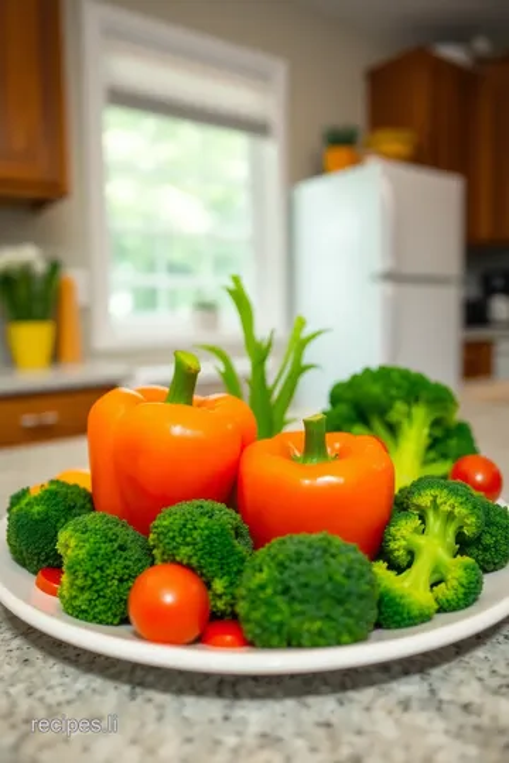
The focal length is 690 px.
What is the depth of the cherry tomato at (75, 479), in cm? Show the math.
Endpoints: (56, 475), (91, 488)
Real size ≈ 3.7 cm
Size in pixels = √((91 − 56)² + (488 − 475)²) = 37 px
Distance = focal length × real size / size in pixels = 690 × 3.7 / 37 = 69.0 cm
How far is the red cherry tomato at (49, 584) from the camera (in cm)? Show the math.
Endpoints: (53, 567), (47, 594)
Real size ≈ 2.1 cm
Size in pixels = √((53 − 47)² + (594 − 567)²) = 28 px
Distance = focal length × real size / size in pixels = 690 × 2.1 / 28 = 51.8 cm
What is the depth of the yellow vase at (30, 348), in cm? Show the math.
Endpoints: (30, 320), (30, 370)
Real size ≈ 19.3 cm
Size in pixels = 370 − 320 = 50 px
Distance = focal length × real size / size in pixels = 690 × 19.3 / 50 = 266.3 cm
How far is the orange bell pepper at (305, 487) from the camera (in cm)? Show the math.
Endpoints: (236, 486), (394, 486)
Real size ≈ 11.3 cm
Size in pixels = 394 − 236 = 158 px
Distance = focal length × real size / size in pixels = 690 × 11.3 / 158 = 49.3 cm
